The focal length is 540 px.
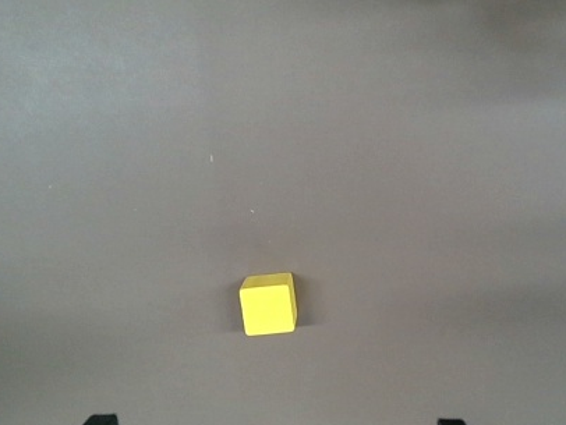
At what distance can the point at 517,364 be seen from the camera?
1.864 feet

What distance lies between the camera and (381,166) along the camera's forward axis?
0.548m

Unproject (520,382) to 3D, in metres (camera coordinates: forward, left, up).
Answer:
(0.571, -0.263, -0.188)

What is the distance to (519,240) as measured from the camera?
54.7 cm

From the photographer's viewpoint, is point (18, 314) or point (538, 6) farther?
point (18, 314)

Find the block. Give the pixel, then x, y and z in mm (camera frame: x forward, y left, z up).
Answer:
[268,304], at (527, 14, -90)

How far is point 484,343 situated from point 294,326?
210 mm

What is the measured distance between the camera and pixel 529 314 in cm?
55.8

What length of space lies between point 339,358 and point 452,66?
0.328 metres

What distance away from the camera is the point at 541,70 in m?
0.519

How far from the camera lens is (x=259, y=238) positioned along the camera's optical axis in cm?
57.2

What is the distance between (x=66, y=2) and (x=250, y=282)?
0.331m

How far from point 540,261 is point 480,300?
74 mm

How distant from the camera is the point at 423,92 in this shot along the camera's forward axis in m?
0.533

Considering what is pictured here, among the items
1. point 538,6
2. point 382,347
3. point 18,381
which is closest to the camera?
point 538,6

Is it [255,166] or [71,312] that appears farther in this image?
[71,312]

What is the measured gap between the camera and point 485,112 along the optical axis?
1.740 ft

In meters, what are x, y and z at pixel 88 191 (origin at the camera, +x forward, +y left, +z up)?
(0.580, 0.203, 0.021)
